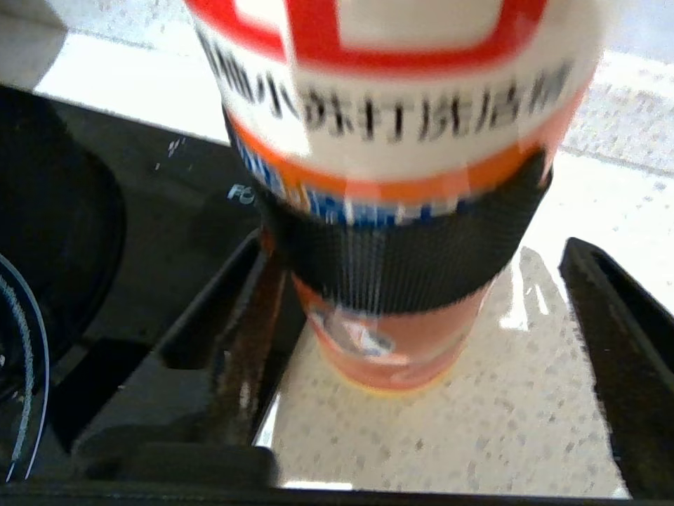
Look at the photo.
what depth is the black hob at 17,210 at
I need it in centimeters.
I'd estimate 21.6 cm.
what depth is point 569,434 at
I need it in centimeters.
I'd estimate 15.5 cm.
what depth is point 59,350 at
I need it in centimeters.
I'd estimate 18.1 cm.
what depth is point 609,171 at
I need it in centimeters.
I'd estimate 20.6 cm.
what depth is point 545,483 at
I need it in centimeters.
I'd estimate 14.8 cm.
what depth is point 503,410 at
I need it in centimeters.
I'd estimate 16.2 cm.
